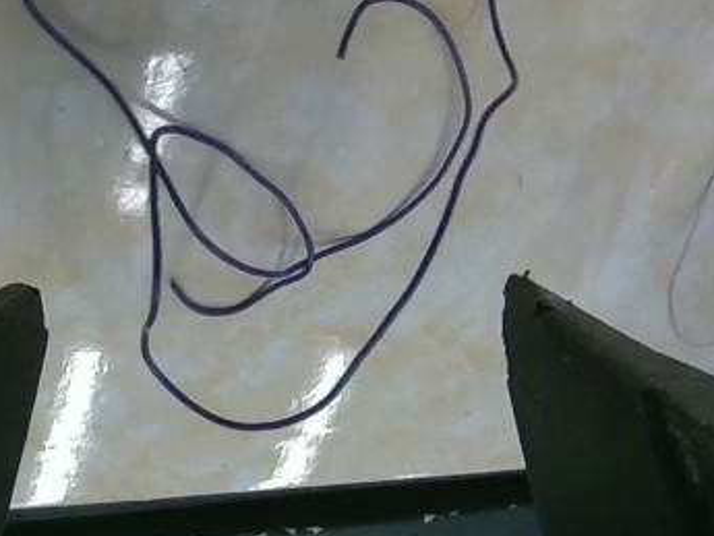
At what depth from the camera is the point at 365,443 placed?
29.4 cm

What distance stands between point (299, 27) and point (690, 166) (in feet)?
0.549

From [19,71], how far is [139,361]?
0.301ft

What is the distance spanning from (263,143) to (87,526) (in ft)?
0.449

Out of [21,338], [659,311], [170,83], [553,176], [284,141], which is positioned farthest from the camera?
[659,311]

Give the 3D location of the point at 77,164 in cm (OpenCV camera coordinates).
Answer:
(-6.6, -2.4, 18.3)

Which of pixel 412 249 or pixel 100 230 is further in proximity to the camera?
pixel 412 249

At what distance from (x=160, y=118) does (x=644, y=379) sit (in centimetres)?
12.8

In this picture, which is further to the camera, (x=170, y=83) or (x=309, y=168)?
(x=309, y=168)

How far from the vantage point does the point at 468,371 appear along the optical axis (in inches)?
11.77

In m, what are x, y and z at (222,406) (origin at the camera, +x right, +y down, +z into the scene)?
(-0.042, 0.042, 0.250)

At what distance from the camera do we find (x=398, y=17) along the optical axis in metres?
0.203

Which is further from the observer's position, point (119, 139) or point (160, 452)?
point (160, 452)

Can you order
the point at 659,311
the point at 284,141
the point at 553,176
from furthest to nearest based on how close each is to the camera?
1. the point at 659,311
2. the point at 553,176
3. the point at 284,141

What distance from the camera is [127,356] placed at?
0.728 feet

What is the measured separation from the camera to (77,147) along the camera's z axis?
7.11 inches

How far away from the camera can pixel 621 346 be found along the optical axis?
0.113 meters

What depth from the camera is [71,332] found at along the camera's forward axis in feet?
0.683

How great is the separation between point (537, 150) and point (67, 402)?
157mm

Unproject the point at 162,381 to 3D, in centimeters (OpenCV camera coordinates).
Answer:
(-5.7, 3.3, 23.3)

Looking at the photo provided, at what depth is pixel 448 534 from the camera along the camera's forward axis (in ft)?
1.146

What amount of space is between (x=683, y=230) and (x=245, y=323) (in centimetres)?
17.5

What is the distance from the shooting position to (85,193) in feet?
0.617
